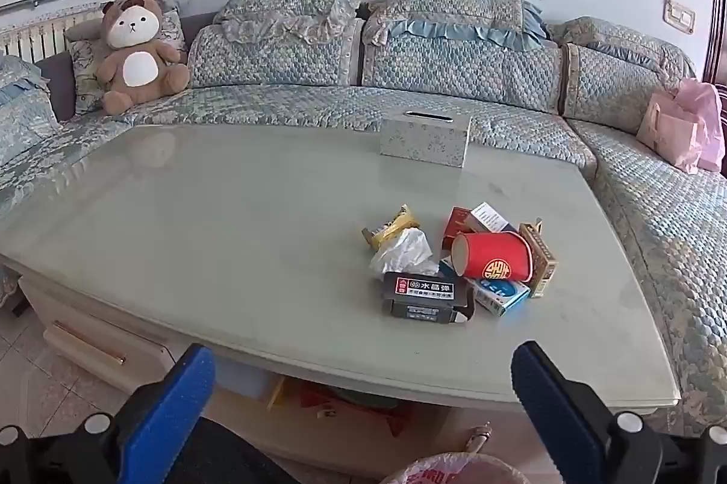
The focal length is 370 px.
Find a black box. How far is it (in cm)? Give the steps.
Position in the image: (411, 296)
Edges: (383, 293), (473, 302)
Size in pixels = √((473 − 383)² + (302 − 293)²) = 90 px
Real size ≈ 10.7 cm
Depth = focal length × real size ÷ size in pixels = 370 × 10.7 ÷ 90 = 44.0 cm
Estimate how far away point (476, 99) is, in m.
1.504
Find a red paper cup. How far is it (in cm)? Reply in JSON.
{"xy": [481, 255], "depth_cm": 42.0}
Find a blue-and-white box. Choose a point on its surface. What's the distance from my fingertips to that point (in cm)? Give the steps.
Where the fingertips would meet: at (361, 337), depth ≈ 13.1 cm
Blue-and-white box: at (421, 135), depth ≈ 75.5 cm
Forward = object depth − fingertip depth = 75.5 − 13.1 = 62.4 cm
Right of the fingertips ≈ 12.6 cm
Down from the fingertips ≈ -25.8 cm
Distance = √(forward² + right² + down²) = √(62.4² + 12.6² + (-25.8)²) = 68.7 cm
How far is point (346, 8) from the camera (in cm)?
154.9
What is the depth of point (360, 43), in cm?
155.9
